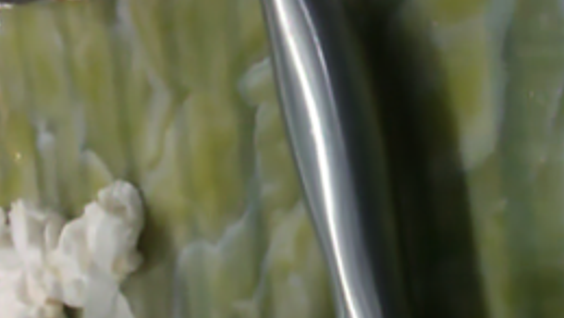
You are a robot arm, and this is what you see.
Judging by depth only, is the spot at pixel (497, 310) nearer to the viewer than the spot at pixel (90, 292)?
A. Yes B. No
A
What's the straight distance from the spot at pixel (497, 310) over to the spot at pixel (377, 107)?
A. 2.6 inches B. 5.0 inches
A
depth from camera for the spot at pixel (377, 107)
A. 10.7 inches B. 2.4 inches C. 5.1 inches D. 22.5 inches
A
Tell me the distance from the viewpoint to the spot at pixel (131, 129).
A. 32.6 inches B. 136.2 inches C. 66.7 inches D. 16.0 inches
D
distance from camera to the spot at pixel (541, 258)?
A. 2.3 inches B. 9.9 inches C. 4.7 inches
B
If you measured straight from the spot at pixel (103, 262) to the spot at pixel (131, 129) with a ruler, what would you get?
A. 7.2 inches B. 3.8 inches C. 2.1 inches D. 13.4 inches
C
